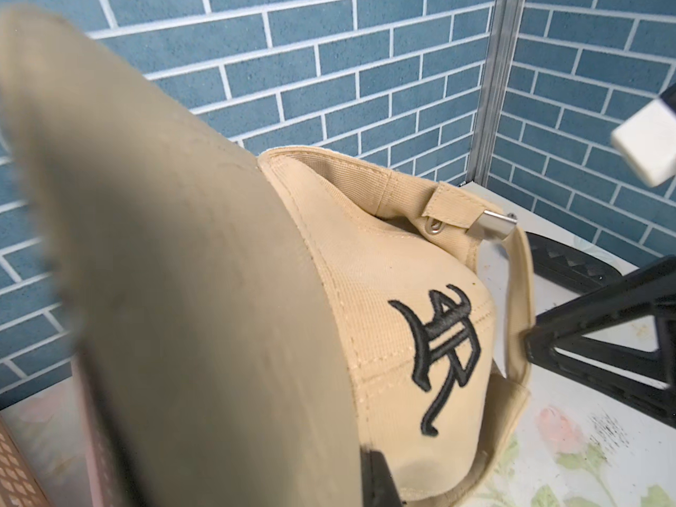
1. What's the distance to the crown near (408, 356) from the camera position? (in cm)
It's 10.5 cm away.
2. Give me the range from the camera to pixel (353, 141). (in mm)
Around 555 mm.
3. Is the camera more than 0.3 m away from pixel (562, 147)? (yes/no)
yes
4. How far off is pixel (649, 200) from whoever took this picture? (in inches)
That's 20.1 in.
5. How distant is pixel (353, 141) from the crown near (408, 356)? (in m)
Close to 0.489 m.
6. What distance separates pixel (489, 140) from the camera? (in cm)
Looks like 69.0 cm.
